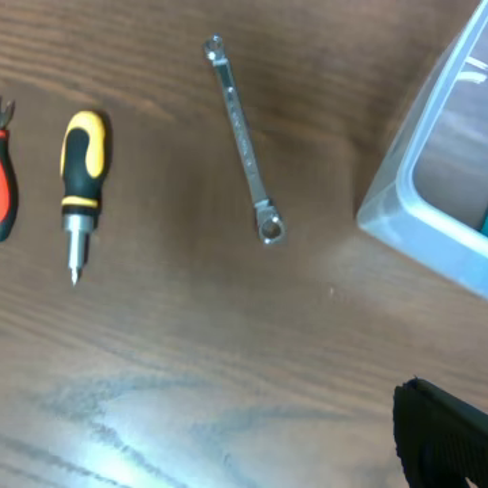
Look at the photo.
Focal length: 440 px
Robot, how far are your fingertips from the yellow-and-black screwdriver at pixel <84, 157>?
Answer: Around 24 cm
Along the direction of approach, how far does the silver wrench at pixel <270, 224> lie ahead of the tips?
Answer: Around 22 cm
What lateral correction lines the TCP up with the silver wrench at pixel <270, 224>?
Answer: Right by 6 cm
